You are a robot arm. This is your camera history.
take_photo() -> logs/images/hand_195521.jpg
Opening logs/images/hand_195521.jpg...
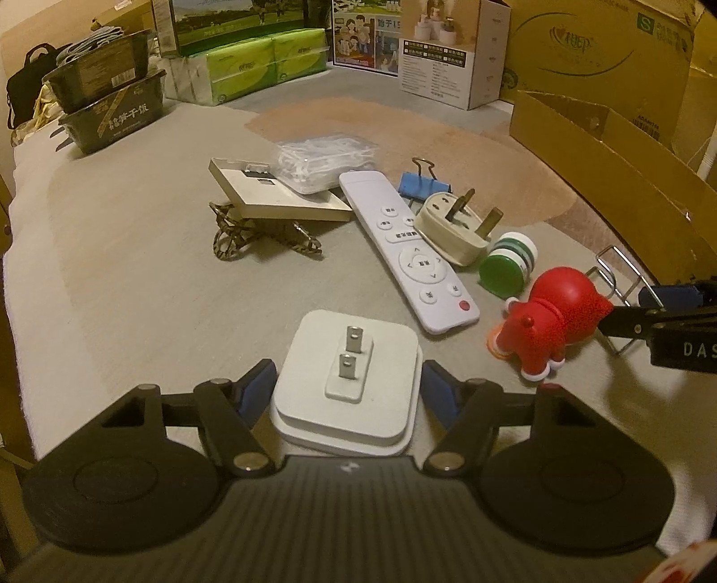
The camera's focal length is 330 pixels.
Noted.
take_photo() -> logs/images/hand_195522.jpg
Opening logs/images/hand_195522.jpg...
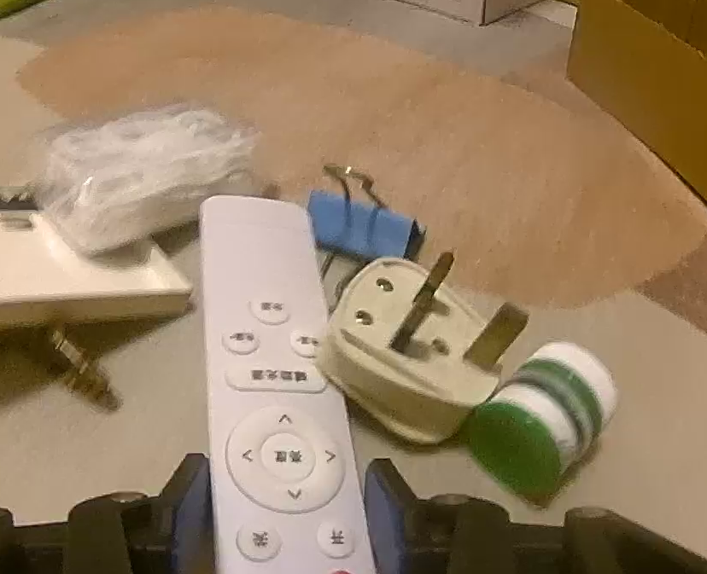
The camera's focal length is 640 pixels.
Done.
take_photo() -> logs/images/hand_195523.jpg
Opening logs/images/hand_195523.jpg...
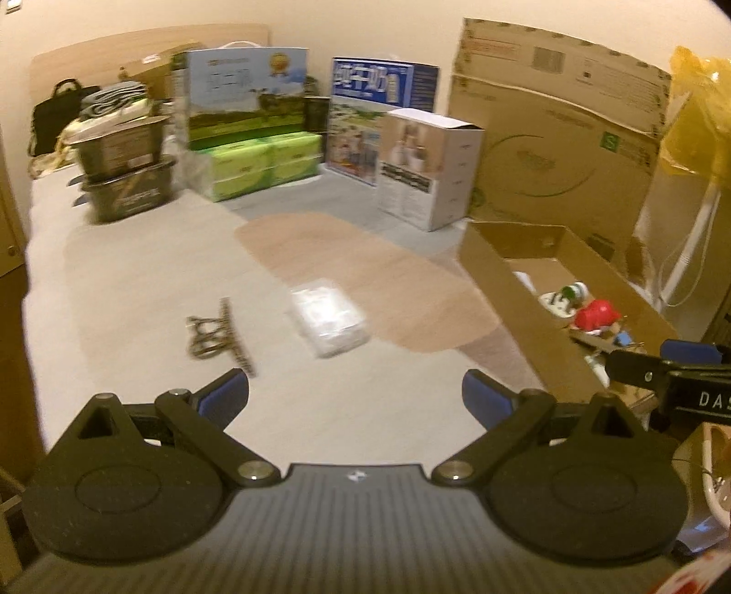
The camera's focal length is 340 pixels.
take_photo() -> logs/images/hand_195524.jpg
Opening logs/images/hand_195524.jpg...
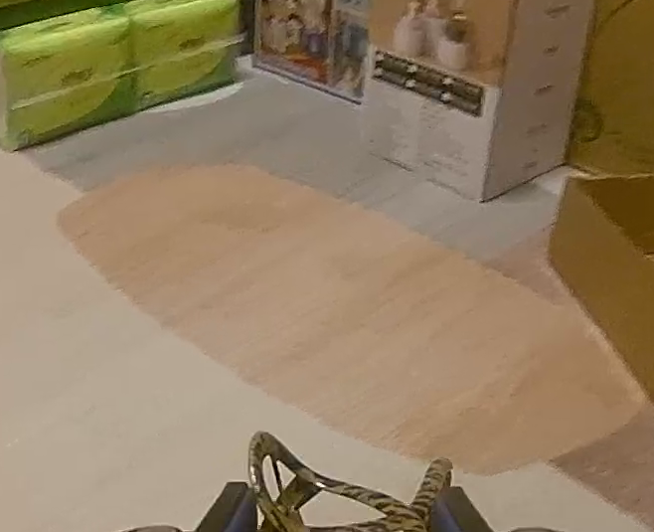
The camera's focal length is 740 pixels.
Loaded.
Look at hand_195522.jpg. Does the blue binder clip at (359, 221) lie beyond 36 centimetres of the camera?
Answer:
no
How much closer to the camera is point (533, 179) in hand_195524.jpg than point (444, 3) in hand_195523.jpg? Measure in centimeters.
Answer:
34.2
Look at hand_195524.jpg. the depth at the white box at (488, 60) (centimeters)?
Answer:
51.1
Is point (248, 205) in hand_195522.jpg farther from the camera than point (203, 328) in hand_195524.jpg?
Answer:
no
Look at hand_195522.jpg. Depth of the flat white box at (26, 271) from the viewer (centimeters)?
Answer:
18.6
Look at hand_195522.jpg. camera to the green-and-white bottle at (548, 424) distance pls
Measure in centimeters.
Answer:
15.2
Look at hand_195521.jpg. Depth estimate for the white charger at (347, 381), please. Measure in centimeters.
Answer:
13.1
